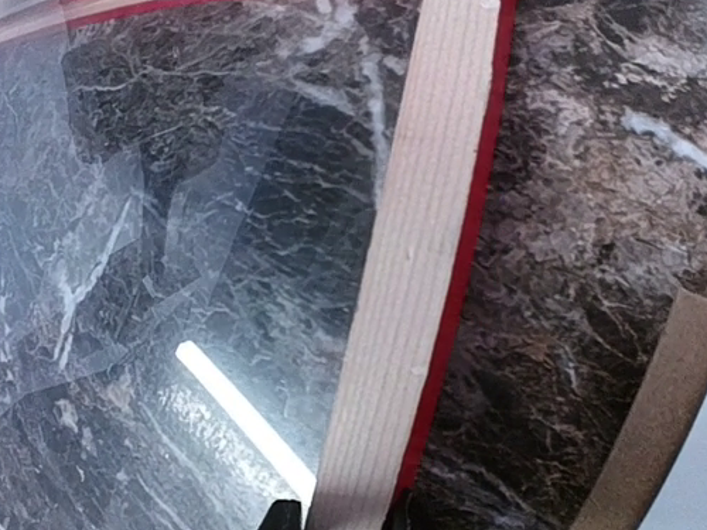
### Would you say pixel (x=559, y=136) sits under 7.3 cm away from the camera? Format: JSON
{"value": false}

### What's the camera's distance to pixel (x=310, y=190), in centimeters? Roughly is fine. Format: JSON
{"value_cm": 12}

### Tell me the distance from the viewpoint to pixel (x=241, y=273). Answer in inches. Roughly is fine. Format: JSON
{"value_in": 5}

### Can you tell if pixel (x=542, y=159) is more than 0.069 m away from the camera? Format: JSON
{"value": true}

